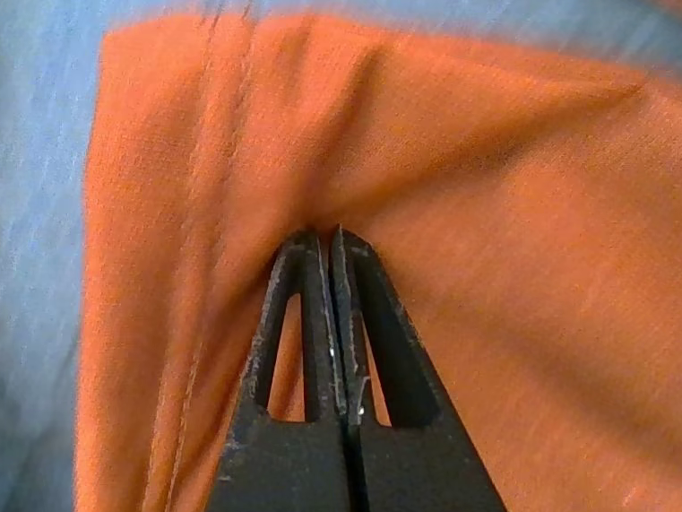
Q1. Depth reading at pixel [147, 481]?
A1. 12.4 centimeters.

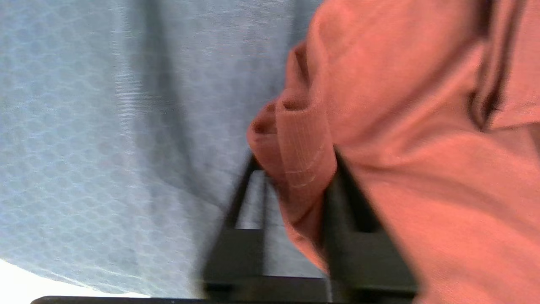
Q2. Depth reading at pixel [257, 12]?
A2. 13.6 centimeters.

